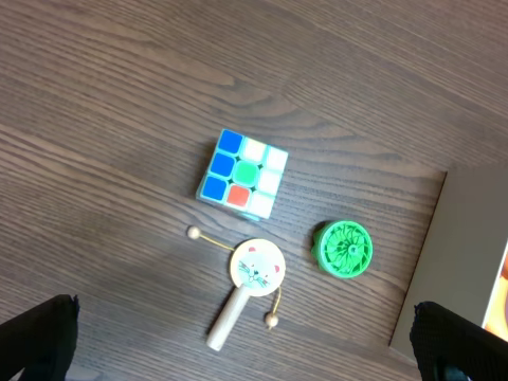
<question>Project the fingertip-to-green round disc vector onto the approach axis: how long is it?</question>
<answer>18.7 centimeters.</answer>
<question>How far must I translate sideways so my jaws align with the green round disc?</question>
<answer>Right 8.6 centimeters.</answer>
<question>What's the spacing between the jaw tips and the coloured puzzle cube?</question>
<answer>17.4 centimeters.</answer>
